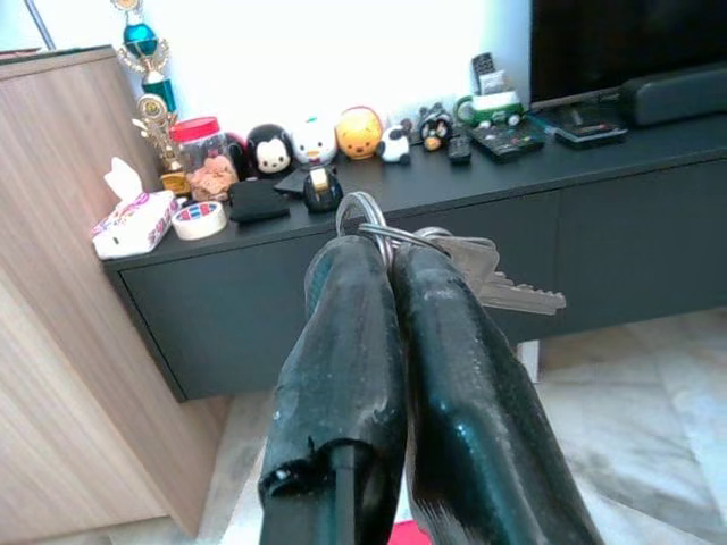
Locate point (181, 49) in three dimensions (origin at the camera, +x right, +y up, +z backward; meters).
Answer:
(-0.394, 0.472, -1.011)

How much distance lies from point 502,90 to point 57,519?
1.267 meters

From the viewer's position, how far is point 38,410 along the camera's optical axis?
730 mm

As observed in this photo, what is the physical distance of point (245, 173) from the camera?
104.8cm

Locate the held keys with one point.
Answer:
(500,286)

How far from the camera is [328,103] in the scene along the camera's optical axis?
1.085 m

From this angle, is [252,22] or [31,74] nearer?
[31,74]

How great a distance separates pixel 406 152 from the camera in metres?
0.961

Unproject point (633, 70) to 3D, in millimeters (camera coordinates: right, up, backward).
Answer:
(550, 389, -923)

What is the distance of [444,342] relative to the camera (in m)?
0.062

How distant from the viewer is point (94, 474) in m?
0.815

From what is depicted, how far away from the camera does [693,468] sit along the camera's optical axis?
0.872 meters

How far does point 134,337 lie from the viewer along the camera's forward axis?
86.1 cm

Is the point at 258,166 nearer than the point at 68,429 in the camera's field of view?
No

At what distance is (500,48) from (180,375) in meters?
0.999

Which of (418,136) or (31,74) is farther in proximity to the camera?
(418,136)

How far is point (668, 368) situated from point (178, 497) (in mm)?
1112

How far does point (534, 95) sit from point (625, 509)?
0.820 metres

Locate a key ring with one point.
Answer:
(369,215)
